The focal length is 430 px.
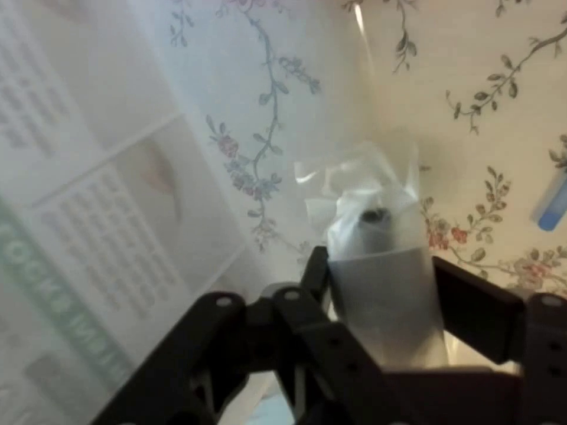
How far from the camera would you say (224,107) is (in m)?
0.24

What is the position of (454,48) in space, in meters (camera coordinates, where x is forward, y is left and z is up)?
(0.189, -0.075, 0.072)

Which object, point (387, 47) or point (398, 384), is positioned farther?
point (387, 47)

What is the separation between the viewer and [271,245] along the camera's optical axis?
0.947ft

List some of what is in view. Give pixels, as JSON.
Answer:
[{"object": "small clear plastic bag", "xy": [385, 306]}]

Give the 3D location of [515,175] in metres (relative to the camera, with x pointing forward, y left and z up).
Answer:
(0.207, -0.113, 0.018)

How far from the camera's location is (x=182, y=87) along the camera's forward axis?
246mm

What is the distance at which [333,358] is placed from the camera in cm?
9.0

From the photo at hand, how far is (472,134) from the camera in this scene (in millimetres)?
206

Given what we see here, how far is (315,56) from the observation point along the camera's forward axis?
213 mm

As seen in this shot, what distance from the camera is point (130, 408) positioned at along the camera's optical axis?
0.08 m

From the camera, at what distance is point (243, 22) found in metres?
0.22

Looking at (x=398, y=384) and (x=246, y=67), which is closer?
(x=398, y=384)

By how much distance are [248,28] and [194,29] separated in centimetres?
3.0

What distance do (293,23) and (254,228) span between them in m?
0.13

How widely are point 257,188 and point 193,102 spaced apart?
6.2 cm

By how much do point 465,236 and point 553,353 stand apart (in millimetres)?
156

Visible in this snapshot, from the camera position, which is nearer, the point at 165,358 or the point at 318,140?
the point at 165,358
